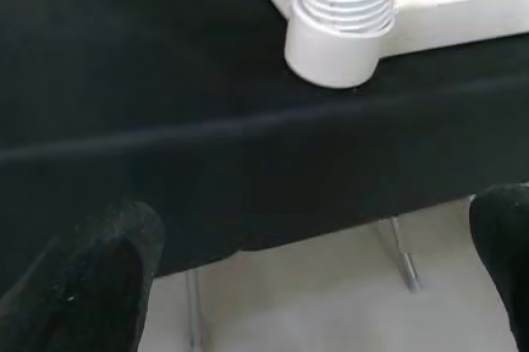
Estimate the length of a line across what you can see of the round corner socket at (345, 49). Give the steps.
Physical size ≈ 4.9 cm
Edges: (287, 36), (379, 58)
Size in pixels = sqrt((379 - 287)^2 + (58 - 36)^2) = 95 px
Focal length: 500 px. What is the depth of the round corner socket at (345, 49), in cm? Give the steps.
Distance from the camera = focal length * physical size / size in pixels = 500 * 4.9 / 95 = 25.8 cm
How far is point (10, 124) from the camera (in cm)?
21.8
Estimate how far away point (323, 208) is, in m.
0.28
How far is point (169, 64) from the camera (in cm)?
26.2
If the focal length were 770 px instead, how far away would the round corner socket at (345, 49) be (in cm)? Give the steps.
Distance from the camera = focal length * physical size / size in pixels = 770 * 4.9 / 95 = 39.7 cm
